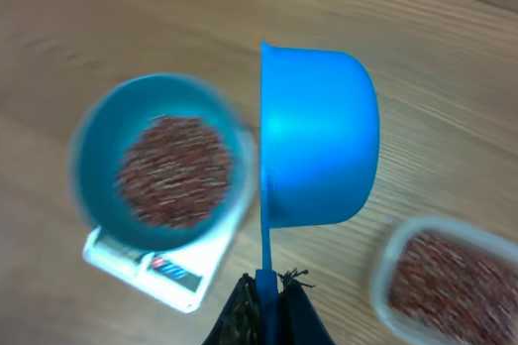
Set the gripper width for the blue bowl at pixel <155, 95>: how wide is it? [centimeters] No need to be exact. About 16 cm.
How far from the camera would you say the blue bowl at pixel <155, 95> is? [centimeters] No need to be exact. About 33 cm.
